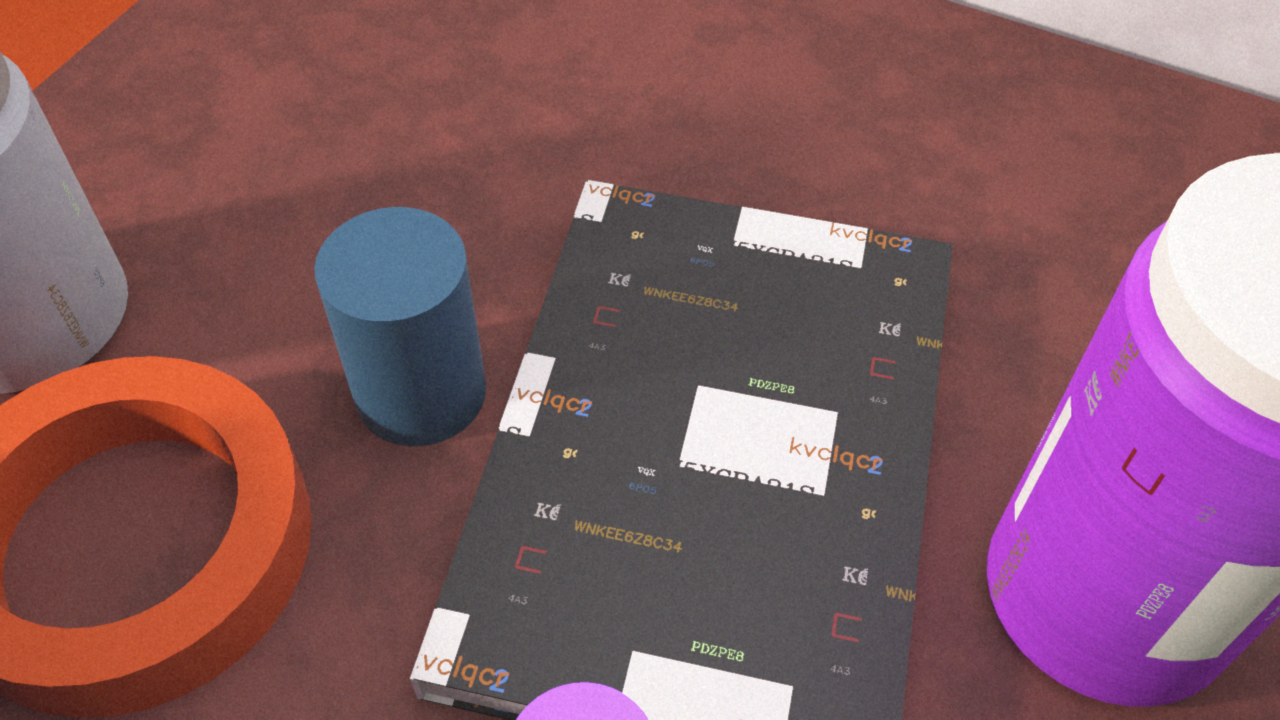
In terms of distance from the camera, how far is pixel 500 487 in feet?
1.23

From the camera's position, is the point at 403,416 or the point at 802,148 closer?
the point at 403,416

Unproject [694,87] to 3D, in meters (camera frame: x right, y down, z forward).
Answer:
(0.022, -0.111, 0.506)

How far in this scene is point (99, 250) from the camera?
16.03 inches

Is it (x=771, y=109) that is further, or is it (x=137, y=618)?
(x=771, y=109)

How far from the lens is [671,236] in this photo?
436 millimetres

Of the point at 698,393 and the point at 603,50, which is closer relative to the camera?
the point at 698,393

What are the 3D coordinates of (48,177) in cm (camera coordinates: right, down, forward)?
(-17.7, -5.5, 37.1)

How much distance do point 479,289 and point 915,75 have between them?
20.6 centimetres

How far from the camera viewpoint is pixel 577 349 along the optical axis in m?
0.41

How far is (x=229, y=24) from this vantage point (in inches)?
20.72

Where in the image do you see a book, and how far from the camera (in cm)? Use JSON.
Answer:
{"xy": [704, 472], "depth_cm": 37.9}

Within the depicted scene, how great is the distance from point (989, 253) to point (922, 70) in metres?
0.10

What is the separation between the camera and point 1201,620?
0.30 m

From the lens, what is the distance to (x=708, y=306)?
41.8 cm

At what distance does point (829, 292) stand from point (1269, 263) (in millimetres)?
183

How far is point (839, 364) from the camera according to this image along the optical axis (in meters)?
0.40

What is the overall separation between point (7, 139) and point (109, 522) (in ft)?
0.39
